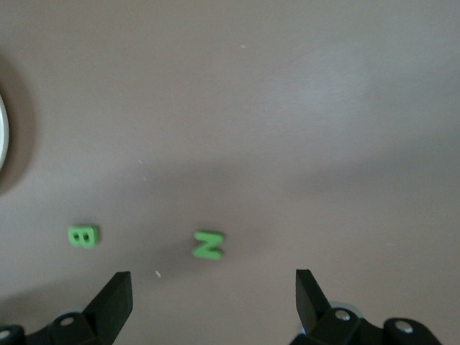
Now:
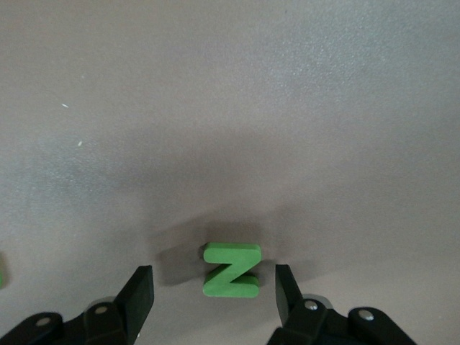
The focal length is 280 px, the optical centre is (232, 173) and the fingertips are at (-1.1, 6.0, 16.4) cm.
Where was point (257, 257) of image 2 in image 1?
[220, 239]
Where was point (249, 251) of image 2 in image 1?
[216, 236]
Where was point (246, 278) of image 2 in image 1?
[214, 249]
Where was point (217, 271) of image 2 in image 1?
[200, 244]
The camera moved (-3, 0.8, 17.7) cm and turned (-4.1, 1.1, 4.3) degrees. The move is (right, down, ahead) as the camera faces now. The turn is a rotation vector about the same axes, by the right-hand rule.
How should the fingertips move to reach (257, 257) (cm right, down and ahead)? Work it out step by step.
In image 1: (220, 239)
Lens distortion: small
With the camera's turn undone = (220, 239) rotated by (4.1, -1.1, -4.3) degrees = (219, 219)
Shift in x = 219 - 257 = -38 px
Pixels from centre = 219 - 232 = -13 px
Depth = (focal length · move right - pixels from centre · move ahead) / shift = (280 · (-3) - (-13) · 17.7) / (-38) = (-840 - (-230.1)) / (-38) = -609.9 / (-38) = 16.1 cm
Right of the camera = (x - centre x) · depth / focal length = (257 - 232) · 16.1 / 280 = 1.4 cm
Down from the camera = (y - centre y) · depth / focal length = (257 - 173) · 16.1 / 280 = 4.8 cm
Offset = (right, down, depth) - fingertips = (1.4, 4.8, 16.1) - (-1.1, 6.0, 16.4) = (2.5, -1.2, -0.3) cm
If I closed now, would that point be between the fingertips? maybe
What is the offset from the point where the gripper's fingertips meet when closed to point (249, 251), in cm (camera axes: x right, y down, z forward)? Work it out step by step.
In image 1: (216, 236)
Lens distortion: small
With the camera's turn undone = (216, 236) rotated by (4.1, -1.1, -4.3) degrees = (215, 217)
Shift in x = 215 - 249 = -34 px
Pixels from centre = 215 - 232 = -17 px
Depth = (focal length · move right - pixels from centre · move ahead) / shift = (280 · (-3) - (-17) · 17.7) / (-34) = (-840 - (-300.9)) / (-34) = -539.1 / (-34) = 15.9 cm
Right of the camera = (x - centre x) · depth / focal length = (249 - 232) · 15.9 / 280 = 1.0 cm
Down from the camera = (y - centre y) · depth / focal length = (251 - 173) · 15.9 / 280 = 4.4 cm
Offset = (right, down, depth) - fingertips = (1.0, 4.4, 15.9) - (-1.1, 6.0, 16.4) = (2.1, -1.6, -0.5) cm
If I closed now, would that point be between the fingertips? maybe
